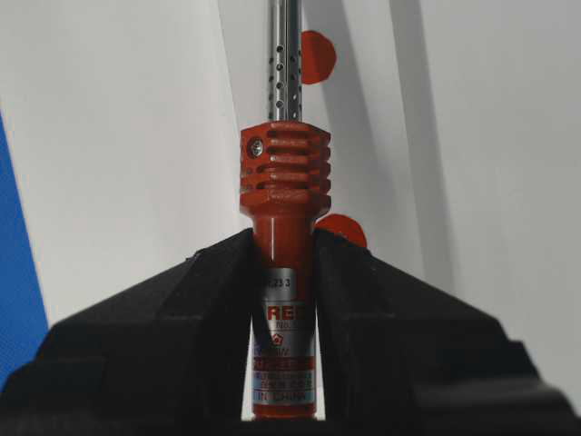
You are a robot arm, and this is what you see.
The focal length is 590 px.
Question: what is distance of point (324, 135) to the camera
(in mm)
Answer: roughly 155 mm

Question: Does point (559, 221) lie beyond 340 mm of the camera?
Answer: no

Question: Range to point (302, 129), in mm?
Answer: roughly 149 mm

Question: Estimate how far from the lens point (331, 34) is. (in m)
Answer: roughly 0.19 m

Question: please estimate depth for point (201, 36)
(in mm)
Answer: roughly 218 mm

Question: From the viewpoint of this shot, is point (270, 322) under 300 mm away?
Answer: yes

